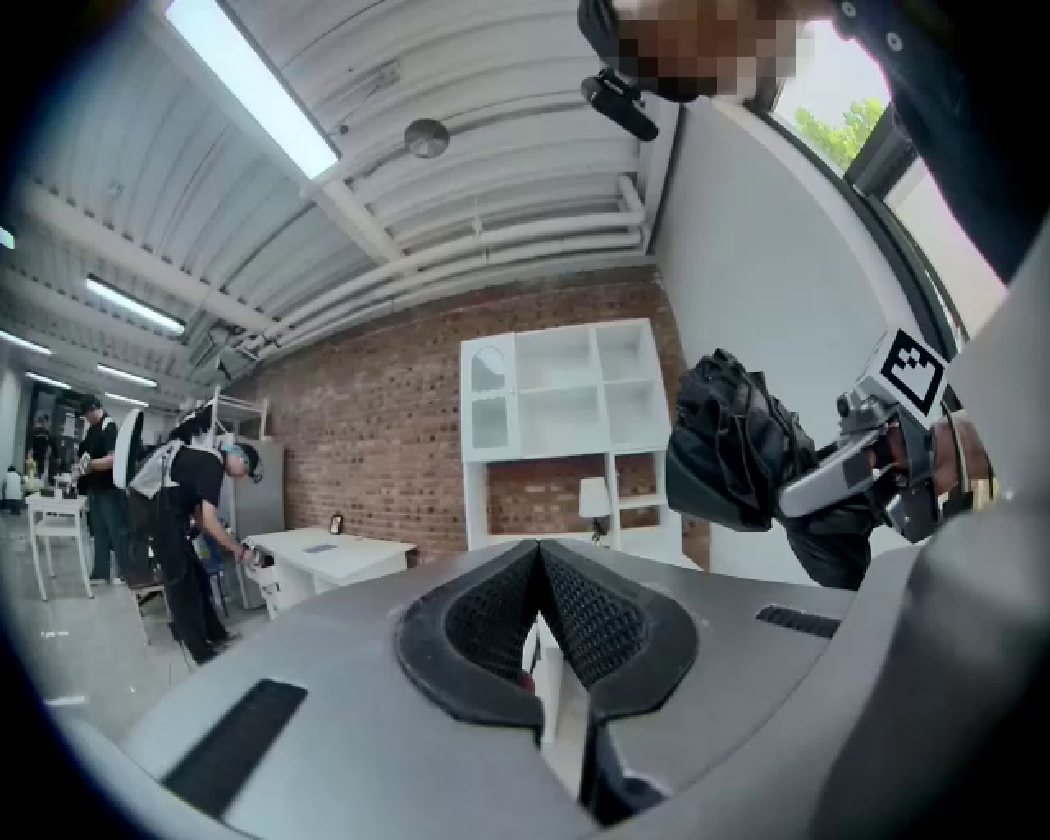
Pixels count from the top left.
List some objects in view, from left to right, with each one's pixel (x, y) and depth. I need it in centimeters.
- white shelf cabinet: [591, 388]; 117.4 cm
- white table lamp: [594, 502]; 109.7 cm

